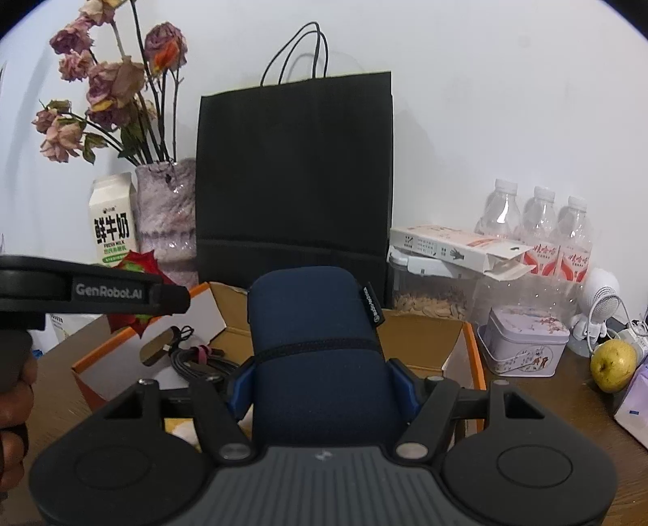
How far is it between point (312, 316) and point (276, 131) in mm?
256

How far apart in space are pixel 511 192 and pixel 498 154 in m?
0.063

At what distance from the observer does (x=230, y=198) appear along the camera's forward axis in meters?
0.346

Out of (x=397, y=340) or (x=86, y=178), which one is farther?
(x=86, y=178)

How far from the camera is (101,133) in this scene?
336 millimetres

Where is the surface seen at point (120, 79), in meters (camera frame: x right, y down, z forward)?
(-0.242, -0.253, 0.227)

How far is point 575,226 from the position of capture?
0.307 meters

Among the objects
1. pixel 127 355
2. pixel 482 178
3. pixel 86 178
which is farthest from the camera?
pixel 86 178

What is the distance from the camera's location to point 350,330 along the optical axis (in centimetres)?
13.4

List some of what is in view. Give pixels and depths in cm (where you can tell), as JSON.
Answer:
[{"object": "pear", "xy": [614, 364]}, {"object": "tin", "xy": [525, 344], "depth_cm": 28.6}, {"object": "flat carton", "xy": [454, 247], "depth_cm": 28.6}, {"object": "dark blue soft pouch", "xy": [320, 344], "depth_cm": 12.6}, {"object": "flower", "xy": [136, 320]}, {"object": "small fan", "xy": [600, 300]}]

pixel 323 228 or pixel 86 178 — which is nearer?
pixel 323 228

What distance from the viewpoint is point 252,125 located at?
0.306 m

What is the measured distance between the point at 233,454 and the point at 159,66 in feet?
1.029

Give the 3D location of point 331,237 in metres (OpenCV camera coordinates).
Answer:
(0.008, -0.059, 0.326)

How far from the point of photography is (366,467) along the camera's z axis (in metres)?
0.051

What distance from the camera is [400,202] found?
0.401m

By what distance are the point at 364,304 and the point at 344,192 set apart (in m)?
0.184

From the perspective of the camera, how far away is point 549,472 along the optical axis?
0.127ft
